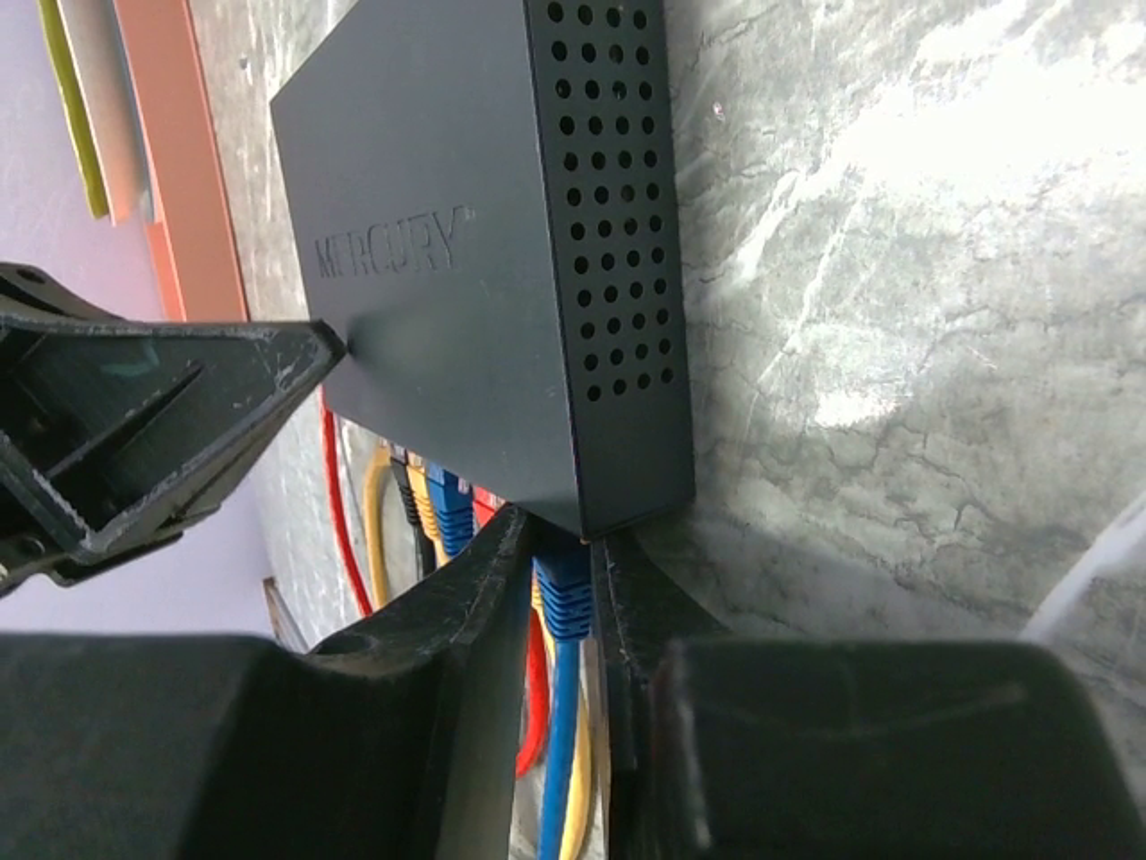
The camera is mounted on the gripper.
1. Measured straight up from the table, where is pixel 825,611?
0.0 in
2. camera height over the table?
3.2 in
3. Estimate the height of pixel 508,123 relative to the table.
1.0 in
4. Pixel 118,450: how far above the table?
3.4 in
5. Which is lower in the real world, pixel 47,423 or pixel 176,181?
pixel 176,181
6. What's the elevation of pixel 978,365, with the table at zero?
0.0 in
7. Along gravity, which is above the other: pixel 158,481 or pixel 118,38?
pixel 158,481
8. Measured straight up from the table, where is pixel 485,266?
1.0 in
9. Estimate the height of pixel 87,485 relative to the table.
3.8 in
